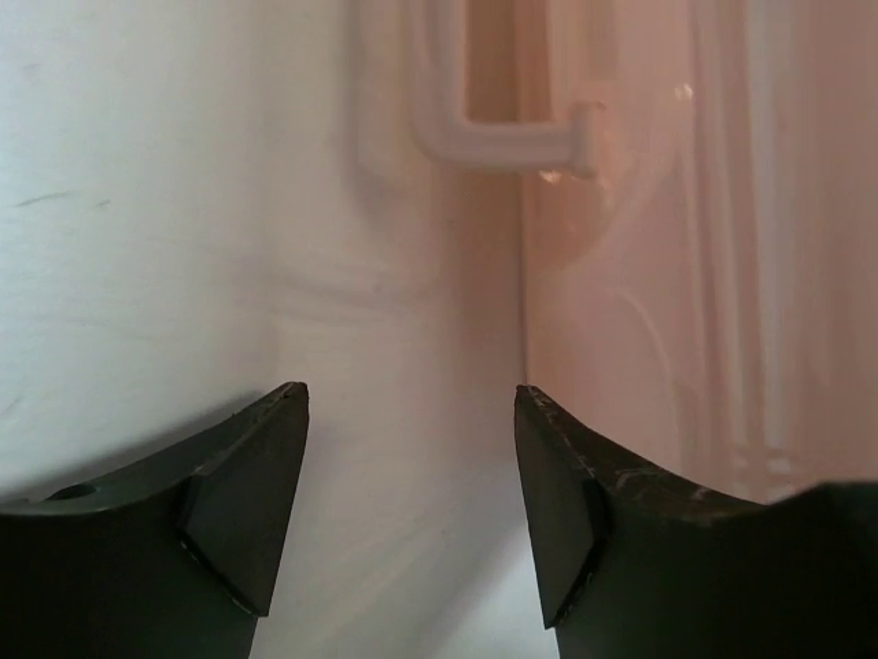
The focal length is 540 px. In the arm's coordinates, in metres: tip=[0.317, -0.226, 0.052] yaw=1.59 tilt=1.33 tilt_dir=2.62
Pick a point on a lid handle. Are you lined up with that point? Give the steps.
Lid handle: at (508, 131)
Where the gripper would land if lowered straight down: (309, 394)
Error right in the picture ≈ 0.035 m
Error up in the picture ≈ 0.088 m
Picture right, in the arm's axes = (cos(yaw), sin(yaw)) = (cos(1.59), sin(1.59)) = (-0.019, 1.000)
Picture up, in the arm's axes = (-sin(yaw), cos(yaw)) = (-1.000, -0.019)
Move = error right · picture right + error up · picture up = 0.035 · (-0.019, 1.000) + 0.088 · (-1.000, -0.019) = (-0.089, 0.033) m
New position = tip + move = (0.317, -0.226) + (-0.089, 0.033) = (0.228, -0.193) m
Length of the move = √((-0.089)² + 0.033²) = 0.095 m
Lined up (within 0.02 m)? 0.095 ≥ 0.02, so no
